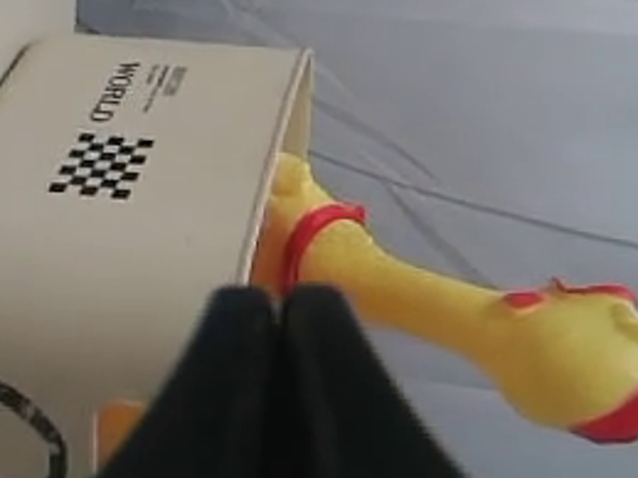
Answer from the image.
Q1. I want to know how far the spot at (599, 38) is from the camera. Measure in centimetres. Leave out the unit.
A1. 79.9

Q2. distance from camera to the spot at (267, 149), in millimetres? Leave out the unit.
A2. 519

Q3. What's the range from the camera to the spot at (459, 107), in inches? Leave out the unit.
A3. 32.6

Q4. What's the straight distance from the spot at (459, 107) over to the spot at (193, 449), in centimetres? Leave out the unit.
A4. 75.4

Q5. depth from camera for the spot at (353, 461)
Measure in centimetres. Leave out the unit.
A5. 8.7

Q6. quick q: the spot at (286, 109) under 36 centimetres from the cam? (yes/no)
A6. No

